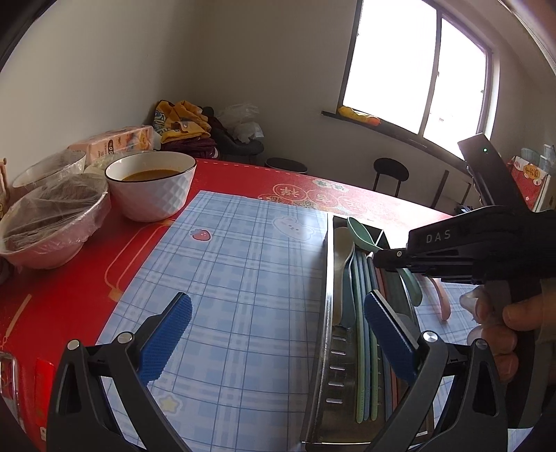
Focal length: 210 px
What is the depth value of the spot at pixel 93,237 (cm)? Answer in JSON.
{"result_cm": 22}

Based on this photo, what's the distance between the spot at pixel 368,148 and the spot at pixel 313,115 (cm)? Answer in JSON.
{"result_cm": 39}

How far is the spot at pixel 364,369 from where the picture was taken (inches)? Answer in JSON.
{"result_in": 6}

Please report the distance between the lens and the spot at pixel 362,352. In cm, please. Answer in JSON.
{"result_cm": 16}

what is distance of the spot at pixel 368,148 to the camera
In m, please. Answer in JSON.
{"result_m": 1.17}

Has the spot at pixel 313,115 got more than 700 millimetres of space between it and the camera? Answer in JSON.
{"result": true}

